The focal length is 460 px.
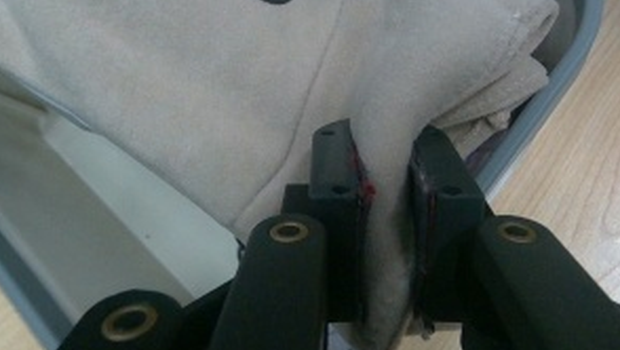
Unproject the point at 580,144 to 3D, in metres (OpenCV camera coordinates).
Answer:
(0.117, -0.013, 0.191)

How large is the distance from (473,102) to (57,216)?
18.9 cm

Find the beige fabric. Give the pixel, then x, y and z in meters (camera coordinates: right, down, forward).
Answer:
(203, 91), at (-0.028, -0.022, 0.121)

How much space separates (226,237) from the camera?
231 millimetres

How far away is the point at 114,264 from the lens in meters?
0.203

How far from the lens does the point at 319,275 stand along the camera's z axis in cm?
6.3

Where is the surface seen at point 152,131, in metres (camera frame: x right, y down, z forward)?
(-0.041, -0.011, 0.121)

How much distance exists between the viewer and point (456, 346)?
18.5 centimetres

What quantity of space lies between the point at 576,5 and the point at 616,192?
9.4 centimetres

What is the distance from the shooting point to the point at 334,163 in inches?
3.44

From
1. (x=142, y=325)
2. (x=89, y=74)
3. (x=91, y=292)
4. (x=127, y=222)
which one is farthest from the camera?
(x=127, y=222)

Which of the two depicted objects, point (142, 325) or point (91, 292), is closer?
point (142, 325)

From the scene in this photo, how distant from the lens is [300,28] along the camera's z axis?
4.74 inches

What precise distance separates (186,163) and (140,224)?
0.140 m

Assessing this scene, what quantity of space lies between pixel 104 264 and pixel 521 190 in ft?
0.588

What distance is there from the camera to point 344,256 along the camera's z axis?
79mm

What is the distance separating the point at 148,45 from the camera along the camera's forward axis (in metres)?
0.121

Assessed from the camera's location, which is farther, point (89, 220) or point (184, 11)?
point (89, 220)
